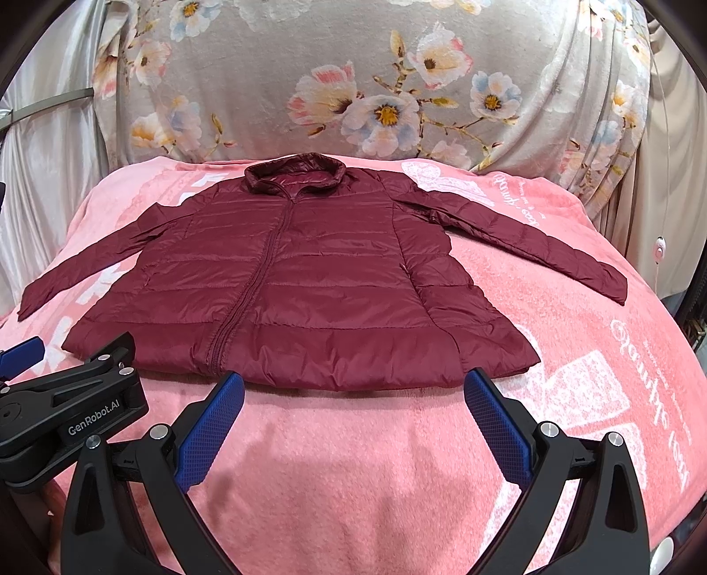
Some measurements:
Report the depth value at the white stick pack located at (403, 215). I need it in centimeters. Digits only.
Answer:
not found
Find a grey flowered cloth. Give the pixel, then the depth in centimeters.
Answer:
(380, 89), 54.8cm
